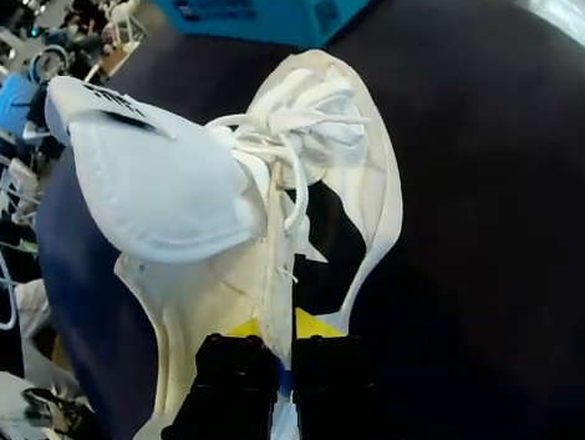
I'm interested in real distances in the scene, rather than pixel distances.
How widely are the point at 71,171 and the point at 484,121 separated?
749 mm

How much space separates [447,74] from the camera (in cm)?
21.3

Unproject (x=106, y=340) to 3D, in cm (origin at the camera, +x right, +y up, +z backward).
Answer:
(-26.3, -17.5, -27.5)

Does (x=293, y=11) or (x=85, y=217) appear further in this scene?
(x=85, y=217)

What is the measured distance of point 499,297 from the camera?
15.4cm

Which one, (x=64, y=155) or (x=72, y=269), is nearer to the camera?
(x=72, y=269)

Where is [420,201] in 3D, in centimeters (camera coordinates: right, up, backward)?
(10.5, 1.5, -19.7)

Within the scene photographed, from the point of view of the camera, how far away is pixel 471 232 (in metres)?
0.18

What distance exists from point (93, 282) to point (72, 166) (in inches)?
13.17

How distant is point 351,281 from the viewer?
19.8cm

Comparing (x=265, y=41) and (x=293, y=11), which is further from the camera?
(x=265, y=41)

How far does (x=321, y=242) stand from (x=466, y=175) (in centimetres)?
14.0

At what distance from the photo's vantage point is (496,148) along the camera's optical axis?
181 millimetres

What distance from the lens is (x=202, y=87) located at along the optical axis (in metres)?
0.33

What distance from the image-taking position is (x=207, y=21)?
32.5cm

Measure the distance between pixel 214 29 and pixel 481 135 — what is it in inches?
16.42

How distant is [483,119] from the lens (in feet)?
0.62

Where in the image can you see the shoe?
(331, 156)
